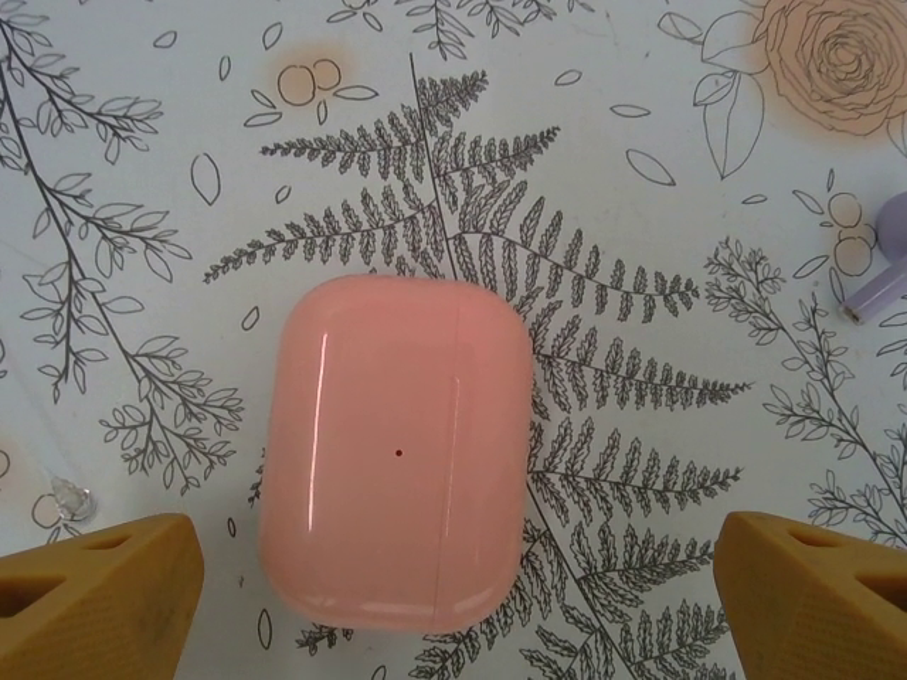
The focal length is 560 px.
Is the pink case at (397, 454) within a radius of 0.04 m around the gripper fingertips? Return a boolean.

True

